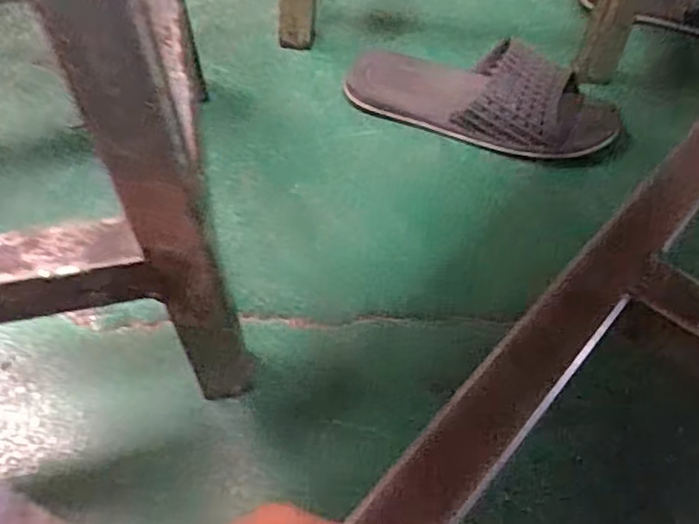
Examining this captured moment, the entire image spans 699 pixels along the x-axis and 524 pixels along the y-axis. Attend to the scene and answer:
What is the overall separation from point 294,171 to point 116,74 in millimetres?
297

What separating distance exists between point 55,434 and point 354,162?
291 millimetres

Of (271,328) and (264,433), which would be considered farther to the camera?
(271,328)

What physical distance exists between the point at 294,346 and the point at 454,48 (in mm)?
379

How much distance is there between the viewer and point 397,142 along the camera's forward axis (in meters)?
0.534

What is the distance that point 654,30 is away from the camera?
0.666 meters

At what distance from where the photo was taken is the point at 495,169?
1.689 ft

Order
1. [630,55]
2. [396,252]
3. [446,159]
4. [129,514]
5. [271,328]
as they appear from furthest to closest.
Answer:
1. [630,55]
2. [446,159]
3. [396,252]
4. [271,328]
5. [129,514]

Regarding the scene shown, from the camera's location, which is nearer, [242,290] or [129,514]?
[129,514]

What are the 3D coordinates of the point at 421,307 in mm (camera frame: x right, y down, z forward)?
(49, 31, 435)

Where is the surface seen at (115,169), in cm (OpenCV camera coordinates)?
(-8.7, -3.4, 23.8)

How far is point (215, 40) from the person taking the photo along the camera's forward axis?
614 mm

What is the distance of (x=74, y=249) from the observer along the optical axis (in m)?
0.282

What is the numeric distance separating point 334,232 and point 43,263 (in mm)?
231

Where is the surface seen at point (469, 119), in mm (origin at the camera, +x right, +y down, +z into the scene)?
(97, -115, 520)

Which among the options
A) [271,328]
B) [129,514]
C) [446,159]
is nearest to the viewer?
[129,514]

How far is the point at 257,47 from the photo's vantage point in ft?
1.967

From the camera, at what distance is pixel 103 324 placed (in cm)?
41.5

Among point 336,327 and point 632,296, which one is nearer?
point 632,296

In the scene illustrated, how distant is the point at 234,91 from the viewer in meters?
0.567

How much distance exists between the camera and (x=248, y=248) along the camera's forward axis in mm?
451

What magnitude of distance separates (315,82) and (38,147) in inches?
9.27

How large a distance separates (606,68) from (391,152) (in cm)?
22.0
